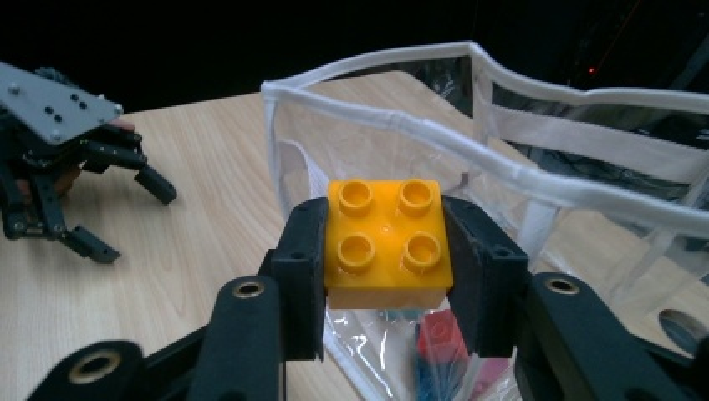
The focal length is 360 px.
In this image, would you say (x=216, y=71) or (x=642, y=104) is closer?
(x=642, y=104)

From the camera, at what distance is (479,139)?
314 millimetres

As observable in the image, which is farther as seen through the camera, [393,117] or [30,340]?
[30,340]

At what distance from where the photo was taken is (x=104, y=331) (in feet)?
0.890

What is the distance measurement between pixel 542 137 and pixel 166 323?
33.5cm

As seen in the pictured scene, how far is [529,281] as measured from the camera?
0.233ft

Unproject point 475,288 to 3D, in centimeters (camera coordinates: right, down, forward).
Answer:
(2.6, 1.9, 7.7)

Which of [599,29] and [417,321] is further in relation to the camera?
[599,29]

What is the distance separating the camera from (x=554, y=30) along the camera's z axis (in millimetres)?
1346

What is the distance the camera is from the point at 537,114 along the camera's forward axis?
286 mm

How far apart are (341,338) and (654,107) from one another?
27.2cm

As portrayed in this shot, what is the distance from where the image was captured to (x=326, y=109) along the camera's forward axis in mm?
209

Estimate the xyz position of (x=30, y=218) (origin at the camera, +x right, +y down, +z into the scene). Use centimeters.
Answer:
(-24.4, 1.3, 27.3)

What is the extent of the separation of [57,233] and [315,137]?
0.216 m

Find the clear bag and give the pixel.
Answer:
[435,137]

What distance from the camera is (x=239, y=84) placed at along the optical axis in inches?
55.21

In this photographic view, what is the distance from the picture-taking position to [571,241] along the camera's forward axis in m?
0.402

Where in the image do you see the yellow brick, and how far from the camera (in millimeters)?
[388,243], 95 millimeters

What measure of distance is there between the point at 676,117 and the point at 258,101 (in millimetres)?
472
